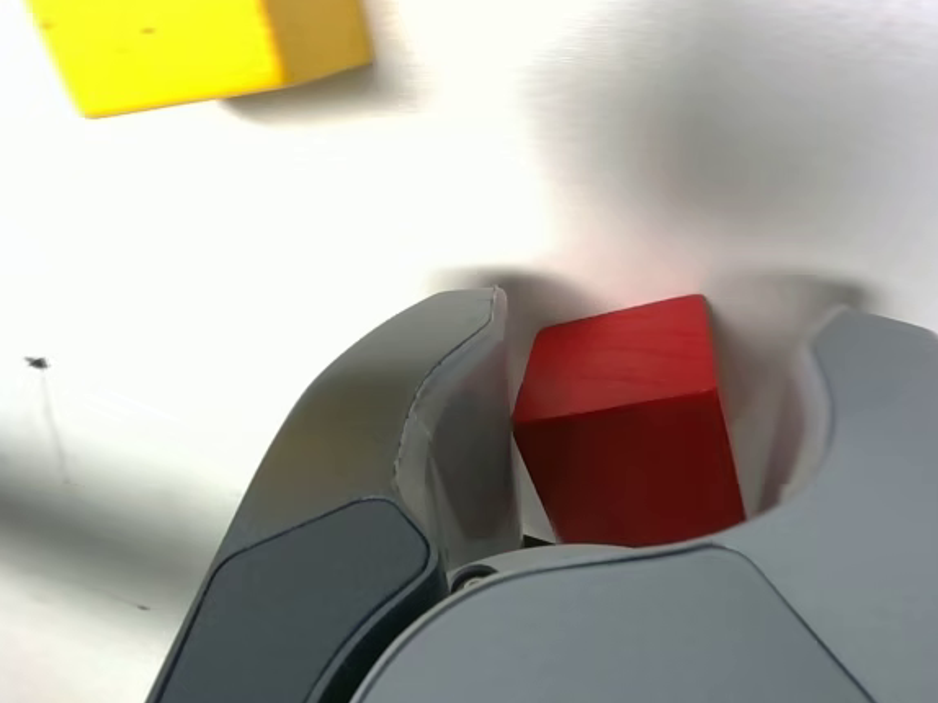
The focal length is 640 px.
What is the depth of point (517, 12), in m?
0.124
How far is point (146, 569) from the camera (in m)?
0.245
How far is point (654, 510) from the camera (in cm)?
12.8
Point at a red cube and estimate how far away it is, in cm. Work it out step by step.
Position in the image: (634, 427)
Edge pixels: (518, 447), (722, 411)
Apparent size = √((722 − 518)² + (447 − 411)²) = 207 px
True size ≈ 3.9 cm
Distance from the camera = focal length × true size / apparent size = 640 × 3.9 / 207 = 12.1 cm
